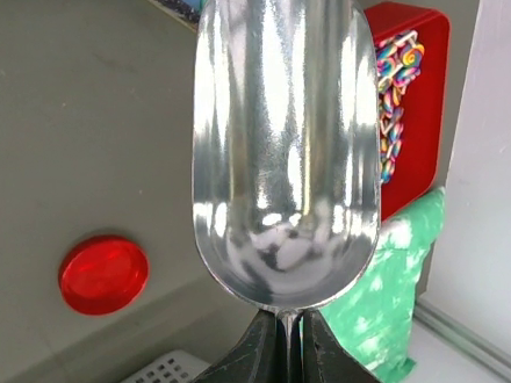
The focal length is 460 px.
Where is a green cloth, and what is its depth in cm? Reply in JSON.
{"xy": [368, 319], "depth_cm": 61.7}
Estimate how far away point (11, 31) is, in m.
0.24
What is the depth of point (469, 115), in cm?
57.4
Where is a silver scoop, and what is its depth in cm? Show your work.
Location: (286, 163)
Edge pixels: (194, 223), (379, 223)
Apparent span = 379 - 194 = 185 px
Actual span ≈ 4.9 cm
Depth = focal length · actual span / apparent span = 460 · 4.9 / 185 = 12.2 cm
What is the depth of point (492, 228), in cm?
62.3
